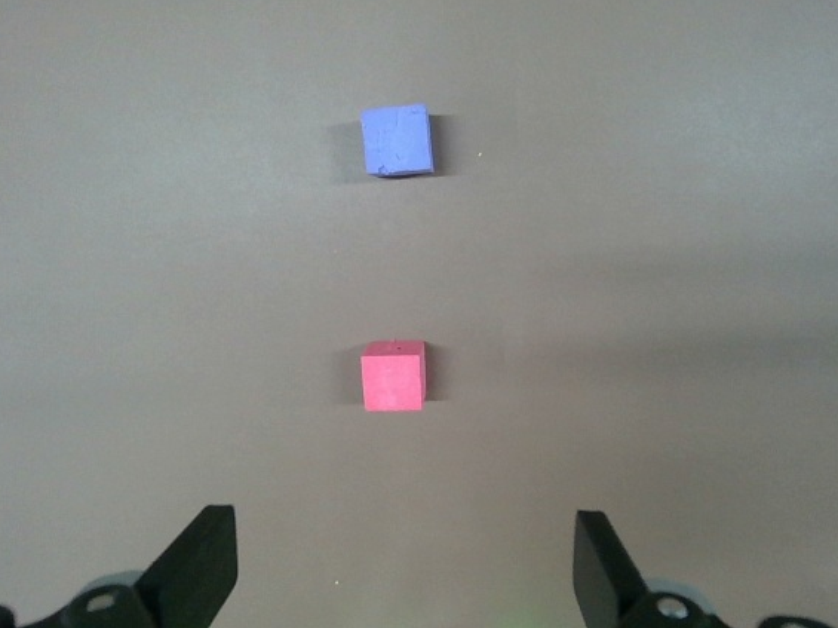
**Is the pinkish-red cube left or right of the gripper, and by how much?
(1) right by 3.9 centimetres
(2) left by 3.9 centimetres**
2

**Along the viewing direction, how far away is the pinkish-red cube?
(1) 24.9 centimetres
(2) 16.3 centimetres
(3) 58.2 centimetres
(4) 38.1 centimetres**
3

